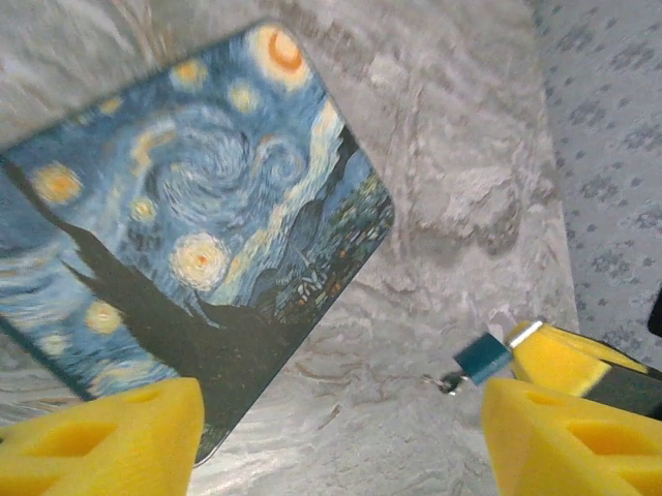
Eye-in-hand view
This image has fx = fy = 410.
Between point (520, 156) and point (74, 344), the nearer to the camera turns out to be point (74, 344).
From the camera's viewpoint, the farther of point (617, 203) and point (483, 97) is point (617, 203).
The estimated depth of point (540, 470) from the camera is 68 mm.
